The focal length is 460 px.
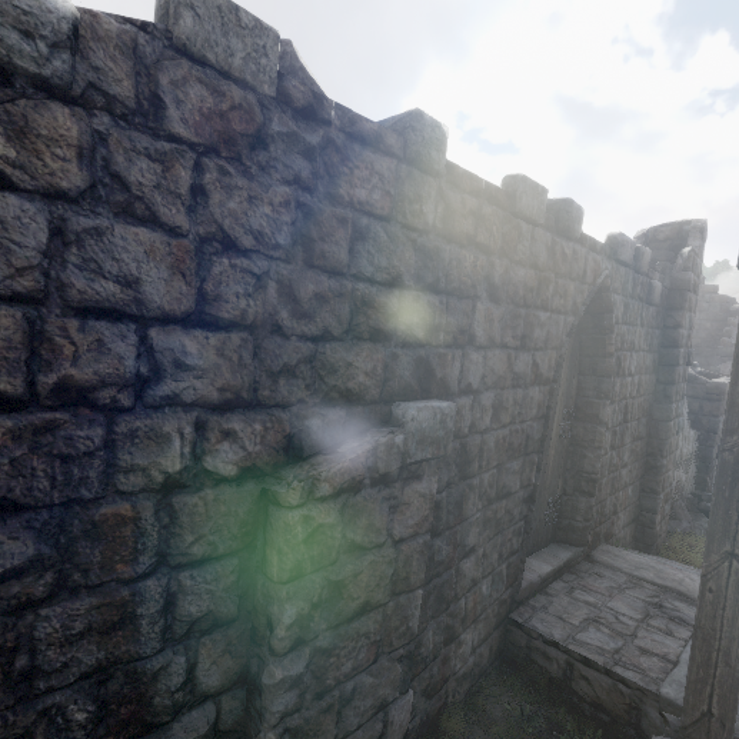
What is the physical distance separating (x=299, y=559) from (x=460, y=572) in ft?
7.94

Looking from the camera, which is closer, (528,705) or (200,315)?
(200,315)

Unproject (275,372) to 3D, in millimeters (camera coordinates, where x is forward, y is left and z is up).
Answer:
(2637, 536, -16)

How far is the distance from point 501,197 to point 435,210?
96 centimetres

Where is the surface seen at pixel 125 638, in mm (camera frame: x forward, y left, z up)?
(2226, 1164, -1283)

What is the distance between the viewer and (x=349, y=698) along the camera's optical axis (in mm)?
3086

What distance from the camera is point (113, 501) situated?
6.94ft

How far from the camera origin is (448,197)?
3.45 meters

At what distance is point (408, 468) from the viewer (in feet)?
10.3

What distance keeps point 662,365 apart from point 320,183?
28.0 ft

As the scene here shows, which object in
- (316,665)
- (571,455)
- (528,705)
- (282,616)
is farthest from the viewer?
(571,455)

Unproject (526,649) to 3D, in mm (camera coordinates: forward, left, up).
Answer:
(5430, -1887, -3346)

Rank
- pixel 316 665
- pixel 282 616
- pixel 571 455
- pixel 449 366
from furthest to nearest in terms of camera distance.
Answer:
1. pixel 571 455
2. pixel 449 366
3. pixel 316 665
4. pixel 282 616

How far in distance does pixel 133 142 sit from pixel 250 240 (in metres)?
0.66

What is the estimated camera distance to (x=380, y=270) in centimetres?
308

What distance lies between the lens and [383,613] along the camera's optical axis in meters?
3.21

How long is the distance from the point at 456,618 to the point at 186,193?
14.3ft

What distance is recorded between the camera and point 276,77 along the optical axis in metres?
2.40

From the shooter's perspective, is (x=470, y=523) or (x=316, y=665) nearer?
(x=316, y=665)

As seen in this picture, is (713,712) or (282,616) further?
(713,712)

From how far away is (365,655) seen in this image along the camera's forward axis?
3148mm

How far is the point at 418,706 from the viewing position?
13.5 ft

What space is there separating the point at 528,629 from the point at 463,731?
1373 mm
